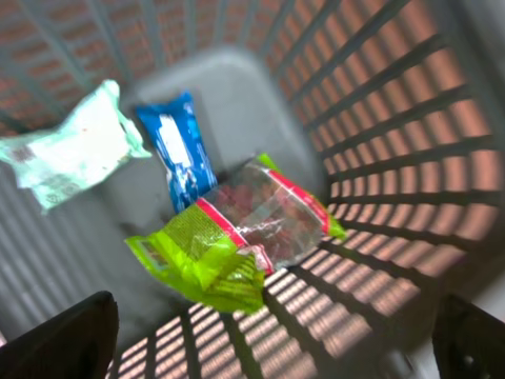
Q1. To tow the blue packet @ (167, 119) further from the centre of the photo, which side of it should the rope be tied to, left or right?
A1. Left.

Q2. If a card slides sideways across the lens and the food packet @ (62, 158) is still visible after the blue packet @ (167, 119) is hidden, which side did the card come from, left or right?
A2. Right.

